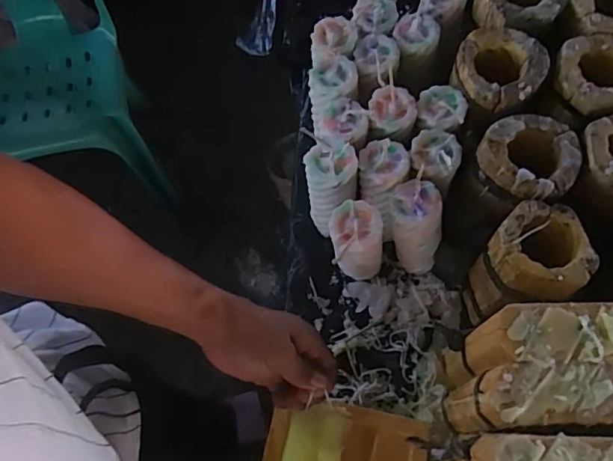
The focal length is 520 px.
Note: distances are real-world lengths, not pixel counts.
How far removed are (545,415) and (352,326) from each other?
0.855ft

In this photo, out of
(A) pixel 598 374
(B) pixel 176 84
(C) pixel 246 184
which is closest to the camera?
(A) pixel 598 374

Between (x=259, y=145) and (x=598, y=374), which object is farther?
(x=259, y=145)

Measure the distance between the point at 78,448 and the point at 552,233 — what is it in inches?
16.80

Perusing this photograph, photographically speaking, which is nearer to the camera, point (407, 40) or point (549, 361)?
point (549, 361)

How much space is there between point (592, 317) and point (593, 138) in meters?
0.21

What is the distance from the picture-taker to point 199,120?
6.328ft

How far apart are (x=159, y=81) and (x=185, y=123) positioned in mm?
183

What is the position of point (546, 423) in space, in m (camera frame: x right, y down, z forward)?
(0.172, 0.138, 0.376)

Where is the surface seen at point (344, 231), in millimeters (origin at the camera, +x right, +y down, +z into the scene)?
(38, 1, 519)

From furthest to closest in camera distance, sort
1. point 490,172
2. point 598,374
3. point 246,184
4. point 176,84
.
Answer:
point 176,84, point 246,184, point 490,172, point 598,374

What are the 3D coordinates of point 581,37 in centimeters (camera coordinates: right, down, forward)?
(29.6, -20.8, 56.2)

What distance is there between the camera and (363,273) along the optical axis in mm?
621

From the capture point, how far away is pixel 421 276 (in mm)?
631

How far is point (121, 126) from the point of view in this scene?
1258mm

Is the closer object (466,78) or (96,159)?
(466,78)

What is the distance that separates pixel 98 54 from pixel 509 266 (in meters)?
1.25

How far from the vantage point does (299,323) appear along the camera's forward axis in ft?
1.59

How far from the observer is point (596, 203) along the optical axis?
0.51 metres

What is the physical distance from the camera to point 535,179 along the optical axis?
0.50 metres

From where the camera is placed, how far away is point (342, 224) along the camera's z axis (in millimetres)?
521

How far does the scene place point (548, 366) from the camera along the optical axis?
1.266 feet

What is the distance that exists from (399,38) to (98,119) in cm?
87.0
